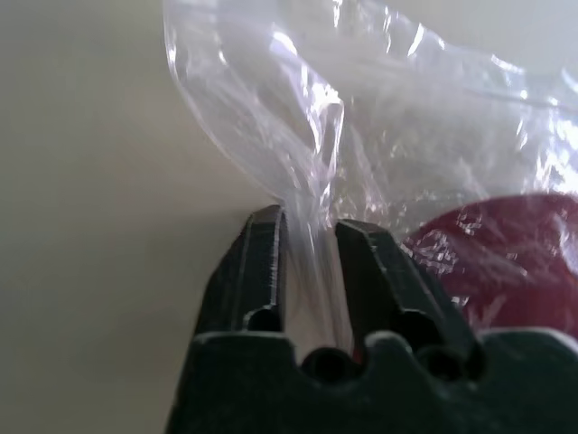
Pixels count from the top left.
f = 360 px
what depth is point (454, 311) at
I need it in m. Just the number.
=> 0.07
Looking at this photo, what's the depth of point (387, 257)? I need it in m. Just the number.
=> 0.07
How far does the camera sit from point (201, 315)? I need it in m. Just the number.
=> 0.07
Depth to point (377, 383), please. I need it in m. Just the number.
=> 0.05
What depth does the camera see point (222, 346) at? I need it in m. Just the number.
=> 0.06
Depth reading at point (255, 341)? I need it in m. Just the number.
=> 0.06
